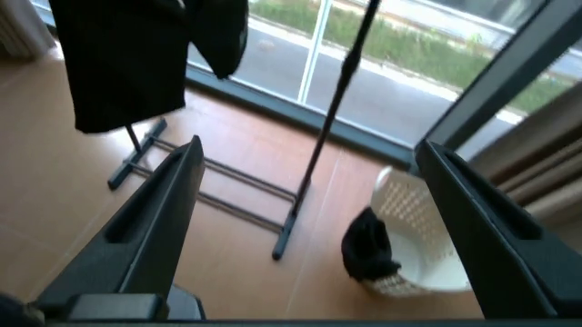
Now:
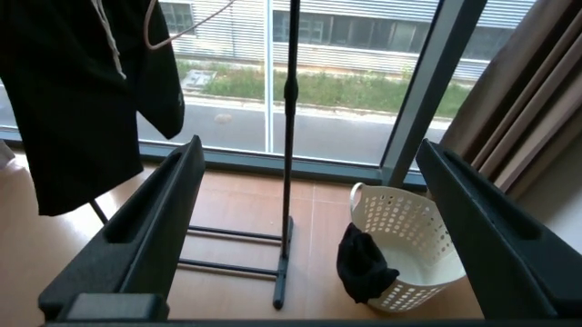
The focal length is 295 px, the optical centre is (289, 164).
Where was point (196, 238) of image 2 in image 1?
[215, 173]
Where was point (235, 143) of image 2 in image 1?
[273, 86]
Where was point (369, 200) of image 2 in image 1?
[393, 185]
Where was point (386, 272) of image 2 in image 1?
[389, 264]
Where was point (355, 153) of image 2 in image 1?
[392, 128]
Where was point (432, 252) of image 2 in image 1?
[438, 252]
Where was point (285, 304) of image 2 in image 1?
[283, 257]
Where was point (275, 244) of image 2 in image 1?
[287, 199]
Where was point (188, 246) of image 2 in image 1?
[205, 179]
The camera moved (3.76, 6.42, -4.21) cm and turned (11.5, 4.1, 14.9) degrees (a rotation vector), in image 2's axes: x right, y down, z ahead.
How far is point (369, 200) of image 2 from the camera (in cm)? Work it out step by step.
In image 1: (393, 185)
Lens distortion: small
Without the rotation = (393, 185) rotated by (-11.5, -4.1, -14.9) degrees = (382, 219)
Parallax in y = 219 - 200 = 19 px
Pixels from centre = 219 - 164 = 55 px
Depth = (focal length * move down - pixels from centre * move ahead) / parallax = (295 * 6.42 - 55 * (-4.21)) / 19 = (1893.9 - (-231.55)) / 19 = 2125.45 / 19 = 111.9 cm
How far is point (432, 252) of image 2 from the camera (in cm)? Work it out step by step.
In image 1: (438, 252)
Lens distortion: small
Without the rotation = (438, 252) rotated by (-11.5, -4.1, -14.9) degrees = (447, 274)
Parallax in y = 274 - 252 = 22 px
Pixels from centre = 274 - 164 = 110 px
Depth = (focal length * move down - pixels from centre * move ahead) / parallax = (295 * 6.42 - 110 * (-4.21)) / 22 = (1893.9 - (-463.1)) / 22 = 2357 / 22 = 107.1 cm
